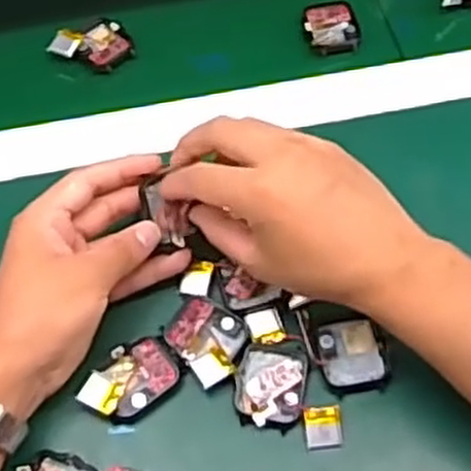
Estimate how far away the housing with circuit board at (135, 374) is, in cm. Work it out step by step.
Edges: (87, 410), (168, 345)
Physical size ≈ 5.8 cm
Apparent size = √((168 − 87)² + (410 − 345)²) = 104 px
Focal length ≈ 810 px
Depth = focal length × physical size / apparent size = 810 × 5.8 / 104 = 45.2 cm
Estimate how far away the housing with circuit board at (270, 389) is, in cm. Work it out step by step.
Edges: (270, 344), (270, 426)
Physical size ≈ 4.6 cm
Apparent size = 426 − 344 = 82 px
Depth = focal length × physical size / apparent size = 810 × 4.6 / 82 = 45.4 cm
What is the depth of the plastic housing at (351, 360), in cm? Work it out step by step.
Edges: (343, 320), (358, 391)
Physical size ≈ 4.1 cm
Apparent size = √((358 − 343)² + (391 − 320)²) = 73 px
Depth = focal length × physical size / apparent size = 810 × 4.1 / 73 = 45.5 cm
